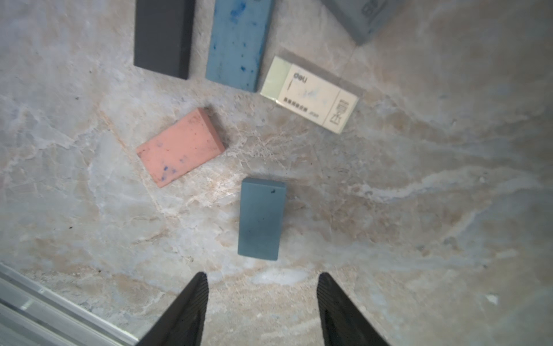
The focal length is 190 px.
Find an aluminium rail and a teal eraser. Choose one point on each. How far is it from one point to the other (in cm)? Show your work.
Aluminium rail: pixel (45, 302), depth ≈ 16.5 cm
Teal eraser: pixel (260, 218), depth ≈ 11.1 cm
Gap across the image ≈ 20.0 cm
Depth gap = 16.5 - 11.1 = 5.4 cm
Total distance = √(gap across the image² + depth gap²) = √(20.0² + 5.4²) = 20.7 cm
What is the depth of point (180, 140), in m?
0.104
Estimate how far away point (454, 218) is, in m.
0.108
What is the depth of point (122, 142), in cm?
11.8
